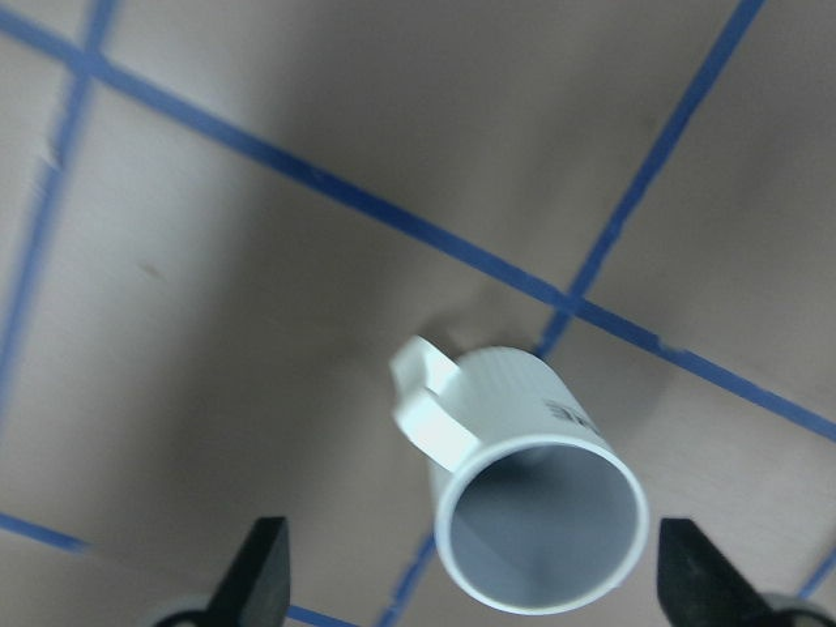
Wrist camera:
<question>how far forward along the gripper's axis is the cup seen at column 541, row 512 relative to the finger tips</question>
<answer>6 in</answer>
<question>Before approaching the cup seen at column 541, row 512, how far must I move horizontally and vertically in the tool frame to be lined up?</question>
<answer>2 in right and 2 in down</answer>
